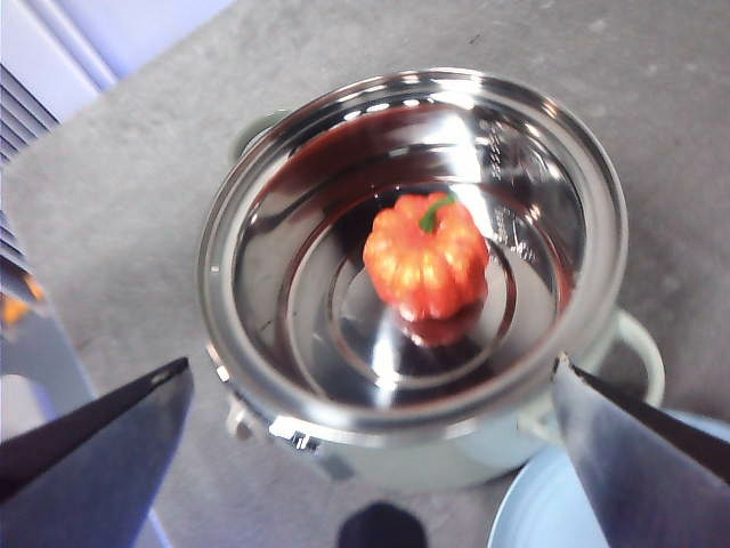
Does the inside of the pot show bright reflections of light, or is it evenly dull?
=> Bright reflections.
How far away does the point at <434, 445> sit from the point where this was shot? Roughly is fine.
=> Approximately 235 mm
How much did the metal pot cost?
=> Can't tell from the photo.
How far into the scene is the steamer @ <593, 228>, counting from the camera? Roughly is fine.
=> Approximately 261 mm
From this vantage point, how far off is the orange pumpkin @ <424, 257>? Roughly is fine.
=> Approximately 308 mm
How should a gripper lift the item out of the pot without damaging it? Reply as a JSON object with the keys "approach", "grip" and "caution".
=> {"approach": "from above, through the open top", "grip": "gently around the sides of the body", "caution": "avoid pulling on the stem or hitting the pot's rim"}
